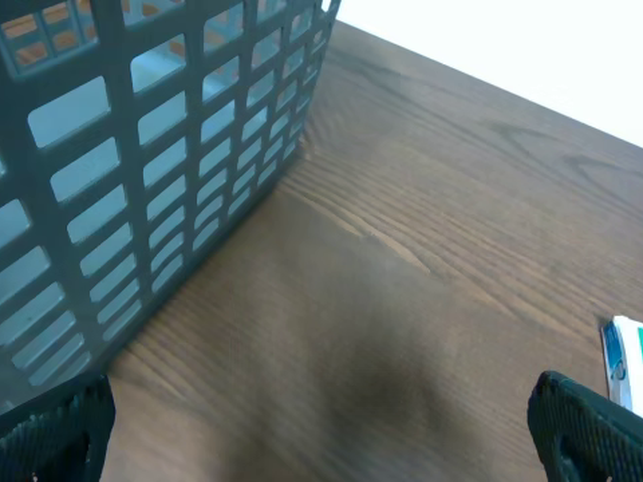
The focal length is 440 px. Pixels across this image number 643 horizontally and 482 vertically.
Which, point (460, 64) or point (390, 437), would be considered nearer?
point (390, 437)

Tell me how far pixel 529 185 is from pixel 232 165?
0.326m

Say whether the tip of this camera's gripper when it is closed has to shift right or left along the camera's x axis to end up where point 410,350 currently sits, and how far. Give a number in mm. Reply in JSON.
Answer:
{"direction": "right", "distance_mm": 64}

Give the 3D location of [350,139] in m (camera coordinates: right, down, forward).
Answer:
(0.029, -0.103, 0.445)

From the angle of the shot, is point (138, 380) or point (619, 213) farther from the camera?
point (619, 213)

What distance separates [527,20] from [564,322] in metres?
0.369

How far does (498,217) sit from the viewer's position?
0.408 meters

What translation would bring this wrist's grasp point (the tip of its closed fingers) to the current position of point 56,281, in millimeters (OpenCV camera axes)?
(-98, -18, 67)

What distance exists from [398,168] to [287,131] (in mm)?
146

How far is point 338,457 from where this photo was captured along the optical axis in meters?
0.255

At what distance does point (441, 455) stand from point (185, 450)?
15.2 centimetres

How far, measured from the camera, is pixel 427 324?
322 mm

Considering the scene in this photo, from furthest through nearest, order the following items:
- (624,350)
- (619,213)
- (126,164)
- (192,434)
(619,213), (624,350), (192,434), (126,164)

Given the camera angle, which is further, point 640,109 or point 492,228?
point 640,109

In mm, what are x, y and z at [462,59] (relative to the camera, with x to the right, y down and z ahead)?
(186, -239, 572)

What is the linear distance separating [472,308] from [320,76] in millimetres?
323

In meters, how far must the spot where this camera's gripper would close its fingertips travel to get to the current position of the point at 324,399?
0.192

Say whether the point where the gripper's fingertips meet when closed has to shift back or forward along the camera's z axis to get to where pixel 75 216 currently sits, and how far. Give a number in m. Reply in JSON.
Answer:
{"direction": "forward", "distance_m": 0.055}

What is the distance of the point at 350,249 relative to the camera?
354mm

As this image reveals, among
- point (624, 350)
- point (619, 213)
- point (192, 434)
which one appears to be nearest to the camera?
point (192, 434)

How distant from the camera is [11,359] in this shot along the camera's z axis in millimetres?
166

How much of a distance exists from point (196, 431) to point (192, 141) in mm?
166

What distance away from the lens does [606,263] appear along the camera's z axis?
39.4 cm

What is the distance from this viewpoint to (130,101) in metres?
0.145

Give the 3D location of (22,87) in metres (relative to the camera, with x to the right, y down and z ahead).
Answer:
(-0.074, -0.038, 0.107)

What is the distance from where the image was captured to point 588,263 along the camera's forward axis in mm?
390

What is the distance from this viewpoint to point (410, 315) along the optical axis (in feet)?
1.065
